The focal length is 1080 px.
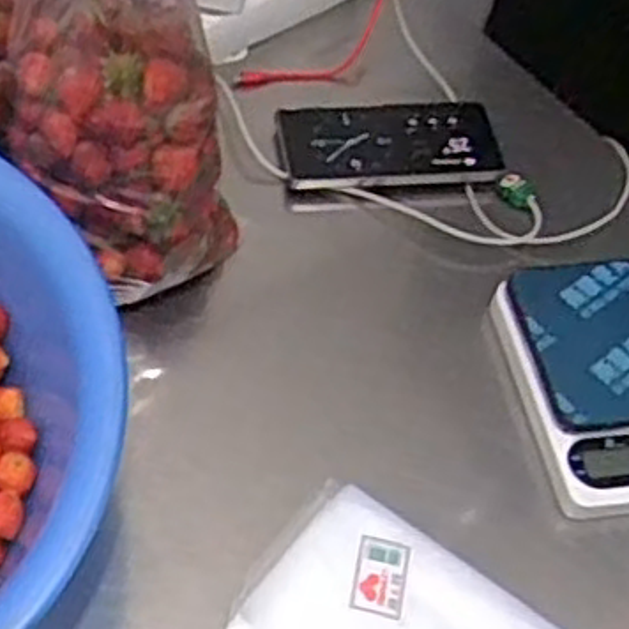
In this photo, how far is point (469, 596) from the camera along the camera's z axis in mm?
625

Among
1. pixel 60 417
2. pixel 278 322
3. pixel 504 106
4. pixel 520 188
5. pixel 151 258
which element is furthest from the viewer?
pixel 504 106

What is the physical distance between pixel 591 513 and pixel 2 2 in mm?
469

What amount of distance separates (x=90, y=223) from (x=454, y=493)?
28.8 cm

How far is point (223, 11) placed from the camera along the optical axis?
87.1 centimetres

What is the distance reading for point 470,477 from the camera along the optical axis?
27.83 inches

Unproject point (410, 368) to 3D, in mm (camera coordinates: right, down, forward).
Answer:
(66, 38, 760)

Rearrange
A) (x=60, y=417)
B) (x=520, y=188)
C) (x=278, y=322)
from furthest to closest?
(x=520, y=188), (x=278, y=322), (x=60, y=417)

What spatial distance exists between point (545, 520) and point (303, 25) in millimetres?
463

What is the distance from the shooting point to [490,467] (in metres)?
0.71

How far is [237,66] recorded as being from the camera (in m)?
0.88

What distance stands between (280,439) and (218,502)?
68 millimetres

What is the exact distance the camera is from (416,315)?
30.99 inches

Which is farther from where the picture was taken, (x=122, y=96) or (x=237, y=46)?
(x=237, y=46)

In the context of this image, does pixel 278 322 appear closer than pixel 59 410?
No

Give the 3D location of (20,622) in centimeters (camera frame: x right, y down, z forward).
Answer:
(-13.1, 13.8, 46.7)

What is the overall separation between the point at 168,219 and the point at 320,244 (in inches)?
6.50

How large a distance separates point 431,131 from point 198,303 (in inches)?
9.55

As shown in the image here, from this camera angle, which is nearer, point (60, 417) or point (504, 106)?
point (60, 417)

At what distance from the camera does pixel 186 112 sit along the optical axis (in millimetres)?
640

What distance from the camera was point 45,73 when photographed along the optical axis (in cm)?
62.0

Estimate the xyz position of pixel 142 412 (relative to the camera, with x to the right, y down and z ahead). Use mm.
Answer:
(-112, 64, 696)

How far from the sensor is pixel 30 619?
46.8cm
